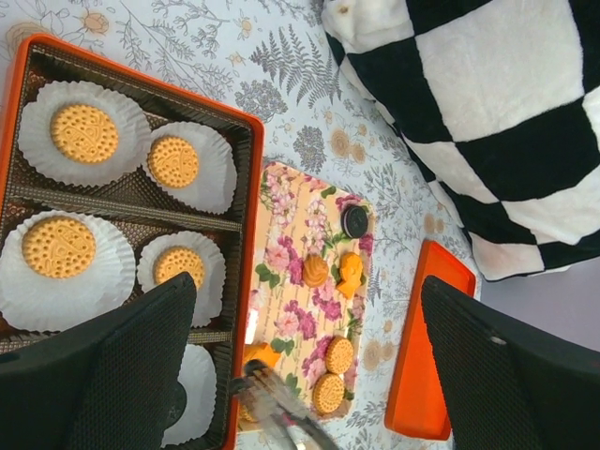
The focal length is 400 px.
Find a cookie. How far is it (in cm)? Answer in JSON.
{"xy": [57, 247], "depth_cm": 30.7}
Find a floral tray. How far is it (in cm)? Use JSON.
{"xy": [300, 314], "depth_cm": 49.5}
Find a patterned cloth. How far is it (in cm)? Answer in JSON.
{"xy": [487, 75], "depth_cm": 46.7}
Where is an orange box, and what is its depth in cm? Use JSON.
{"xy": [416, 414], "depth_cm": 67.9}
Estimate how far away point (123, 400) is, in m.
0.092
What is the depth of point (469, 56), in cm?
46.3
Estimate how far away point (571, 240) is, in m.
0.671
